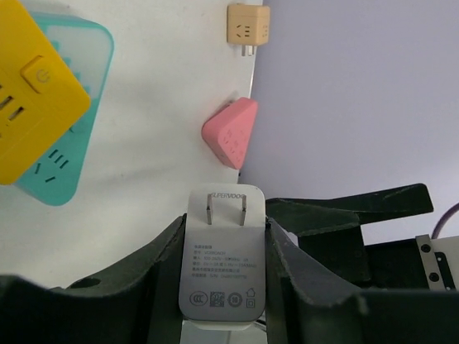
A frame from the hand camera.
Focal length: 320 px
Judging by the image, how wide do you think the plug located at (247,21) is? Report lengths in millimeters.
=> 66 mm
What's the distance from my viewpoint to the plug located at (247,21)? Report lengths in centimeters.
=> 50.1 cm
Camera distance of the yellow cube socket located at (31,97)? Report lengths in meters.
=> 0.140 m
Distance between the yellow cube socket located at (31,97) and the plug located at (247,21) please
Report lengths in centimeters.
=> 43.4 cm
